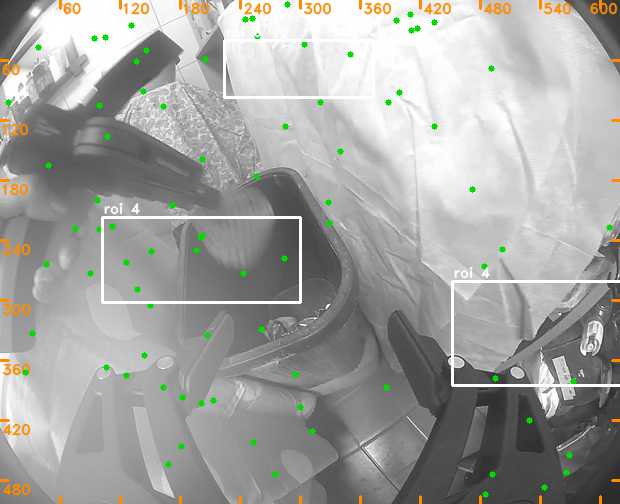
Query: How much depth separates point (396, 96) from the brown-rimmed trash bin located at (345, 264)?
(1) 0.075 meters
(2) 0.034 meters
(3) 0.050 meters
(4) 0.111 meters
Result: 1
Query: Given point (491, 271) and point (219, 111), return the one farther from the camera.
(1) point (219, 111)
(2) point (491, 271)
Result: 1
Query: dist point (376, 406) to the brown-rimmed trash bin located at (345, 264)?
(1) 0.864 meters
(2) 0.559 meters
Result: 2
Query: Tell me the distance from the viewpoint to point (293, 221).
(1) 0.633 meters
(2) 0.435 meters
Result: 2
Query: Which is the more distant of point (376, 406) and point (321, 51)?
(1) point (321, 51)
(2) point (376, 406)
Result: 2
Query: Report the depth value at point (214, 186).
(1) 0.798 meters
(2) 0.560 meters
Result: 1
